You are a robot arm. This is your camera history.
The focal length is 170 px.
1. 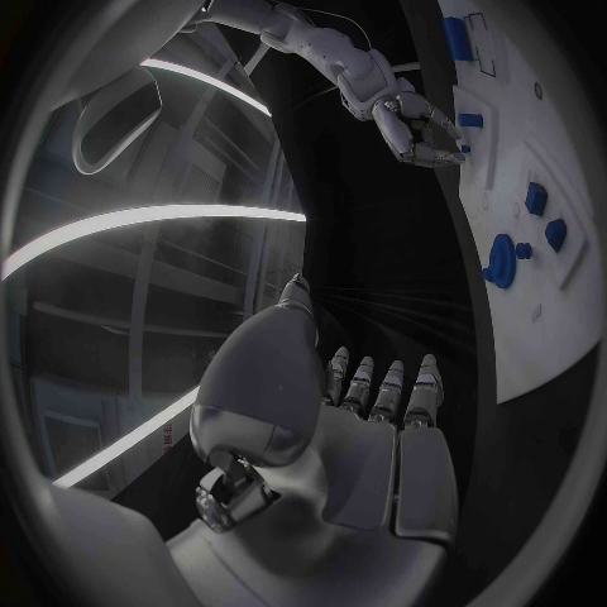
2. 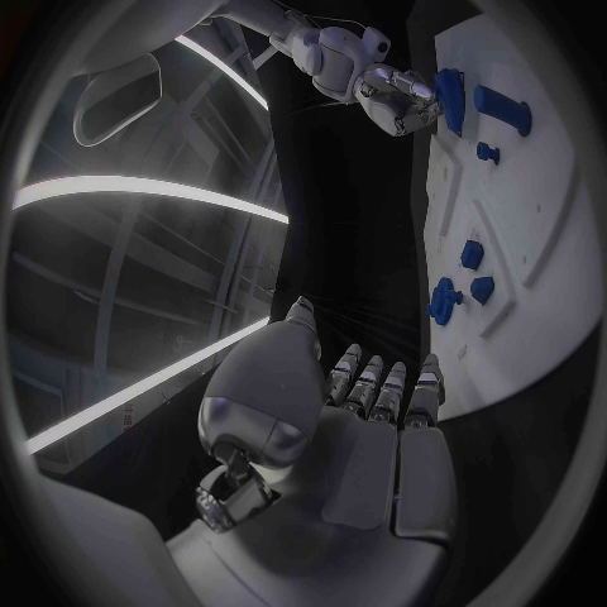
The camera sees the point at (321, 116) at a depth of 3.2 ft.
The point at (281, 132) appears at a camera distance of 3.8 ft.
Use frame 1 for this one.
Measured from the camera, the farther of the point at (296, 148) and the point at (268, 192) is the point at (268, 192).
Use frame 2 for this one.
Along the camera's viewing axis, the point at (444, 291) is 0.6 ft out.
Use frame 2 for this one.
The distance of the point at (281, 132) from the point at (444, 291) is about 5.1 ft.
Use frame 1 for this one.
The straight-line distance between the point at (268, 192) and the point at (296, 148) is 3.3 ft.
